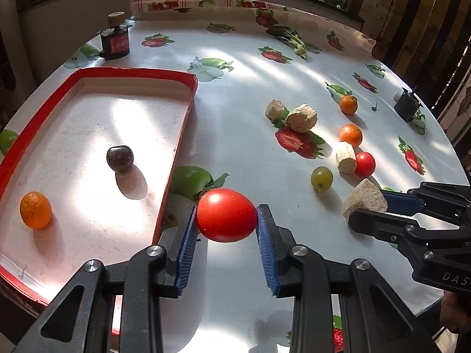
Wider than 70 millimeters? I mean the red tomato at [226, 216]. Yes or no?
No
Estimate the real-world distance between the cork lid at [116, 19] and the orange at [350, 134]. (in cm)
Approx. 43.8 centimeters
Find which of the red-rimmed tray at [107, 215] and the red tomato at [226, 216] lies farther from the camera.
The red-rimmed tray
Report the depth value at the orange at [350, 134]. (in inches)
Approx. 10.1 inches
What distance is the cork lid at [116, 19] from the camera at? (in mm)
Approx. 295 millimeters
